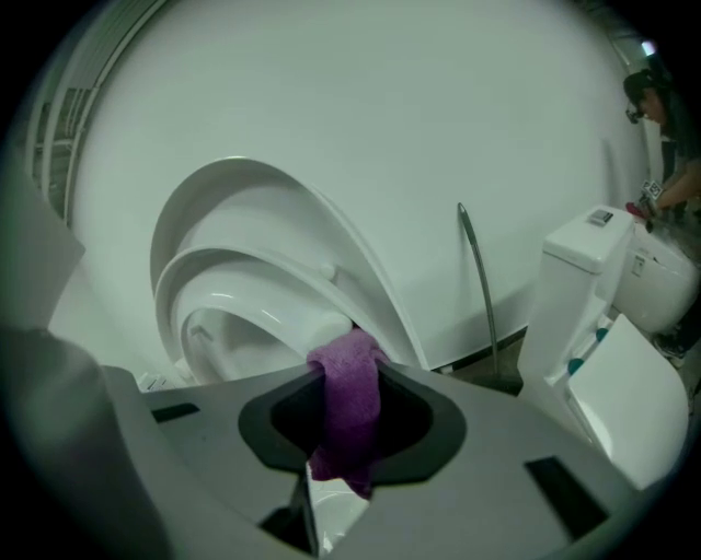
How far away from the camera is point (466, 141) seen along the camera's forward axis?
344 mm

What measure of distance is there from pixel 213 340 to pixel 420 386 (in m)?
0.332

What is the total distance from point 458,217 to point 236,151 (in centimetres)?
70.5

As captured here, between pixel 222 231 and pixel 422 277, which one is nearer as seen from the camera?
pixel 222 231

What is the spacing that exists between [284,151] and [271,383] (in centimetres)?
53.1

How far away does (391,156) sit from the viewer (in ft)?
1.249

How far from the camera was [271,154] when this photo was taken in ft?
1.233

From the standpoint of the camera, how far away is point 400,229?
18.13 inches

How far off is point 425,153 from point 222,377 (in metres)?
0.716

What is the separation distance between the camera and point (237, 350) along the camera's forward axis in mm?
232

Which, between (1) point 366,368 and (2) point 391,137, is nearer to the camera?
(1) point 366,368

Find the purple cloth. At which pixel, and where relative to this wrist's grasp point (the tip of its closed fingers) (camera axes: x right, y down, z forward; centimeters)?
(348, 395), offset (0.4, 1.5, -2.1)

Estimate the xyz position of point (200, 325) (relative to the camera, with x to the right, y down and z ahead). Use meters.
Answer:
(-0.263, 0.080, 0.221)

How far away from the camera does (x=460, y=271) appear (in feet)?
1.666

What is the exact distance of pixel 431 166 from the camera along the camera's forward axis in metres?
0.385

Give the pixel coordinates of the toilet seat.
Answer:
(208, 281)

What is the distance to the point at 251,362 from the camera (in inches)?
9.33

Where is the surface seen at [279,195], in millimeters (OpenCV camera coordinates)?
(-76, -87, 153)

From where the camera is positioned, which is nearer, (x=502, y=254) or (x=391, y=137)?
(x=391, y=137)
